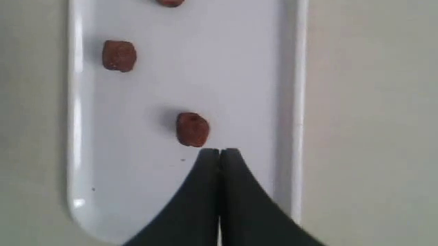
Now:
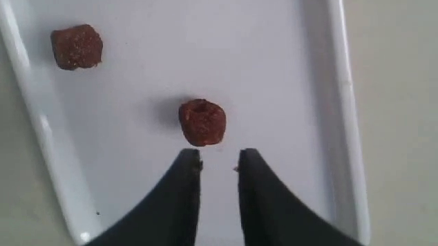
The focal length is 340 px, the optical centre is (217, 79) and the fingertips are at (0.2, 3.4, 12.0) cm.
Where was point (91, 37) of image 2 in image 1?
[130, 51]
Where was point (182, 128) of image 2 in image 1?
[176, 130]
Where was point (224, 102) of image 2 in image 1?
[210, 118]
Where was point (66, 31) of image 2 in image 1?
[115, 42]
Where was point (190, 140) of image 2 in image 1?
[180, 140]
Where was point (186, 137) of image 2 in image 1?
[177, 137]
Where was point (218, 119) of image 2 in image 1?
[204, 128]
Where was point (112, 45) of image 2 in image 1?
[142, 60]
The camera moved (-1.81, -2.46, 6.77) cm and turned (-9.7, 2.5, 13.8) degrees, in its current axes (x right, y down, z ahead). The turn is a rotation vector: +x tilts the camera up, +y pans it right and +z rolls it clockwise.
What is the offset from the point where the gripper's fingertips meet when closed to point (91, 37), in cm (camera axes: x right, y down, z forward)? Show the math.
In image 1: (130, 51)
Lens distortion: small
Corrected for the turn = (130, 51) rotated by (9.7, -2.5, -13.8) degrees = (100, 16)
Shift in y = 16 - 37 = -21 px
Pixels from centre = 16 - 79 = -63 px
Depth = (focal length * move down - pixels from centre * move ahead) / shift = (340 * (-2.46) - (-63) * 6.77) / (-21) = (-836.4 - (-426.51)) / (-21) = -409.89 / (-21) = 19.5 cm
Right of the camera = (x - centre x) * depth / focal length = (91 - 217) * 19.5 / 340 = -7.2 cm
Down from the camera = (y - centre y) * depth / focal length = (37 - 79) * 19.5 / 340 = -2.4 cm
From the fingertips = (right, down, depth) - fingertips = (-7.2, -2.4, 19.5) - (0.2, 3.4, 12.0) = (-7.4, -5.8, 7.5) cm
Between the fingers? no
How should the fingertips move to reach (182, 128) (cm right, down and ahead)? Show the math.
In image 1: (176, 130)
Lens distortion: small
Corrected for the turn = (176, 130) rotated by (9.7, -2.5, -13.8) degrees = (168, 83)
Shift in y = 83 - 128 = -45 px
Pixels from centre = 83 - 79 = 4 px
Depth = (focal length * move down - pixels from centre * move ahead) / shift = (340 * (-2.46) - 4 * 6.77) / (-45) = (-836.4 - 27.08) / (-45) = -863.48 / (-45) = 19.2 cm
Right of the camera = (x - centre x) * depth / focal length = (182 - 217) * 19.2 / 340 = -2.0 cm
Down from the camera = (y - centre y) * depth / focal length = (128 - 79) * 19.2 / 340 = 2.8 cm
From the fingertips = (right, down, depth) - fingertips = (-2.0, 2.8, 19.2) - (0.2, 3.4, 12.0) = (-2.2, -0.6, 7.2) cm
Between the fingers? no
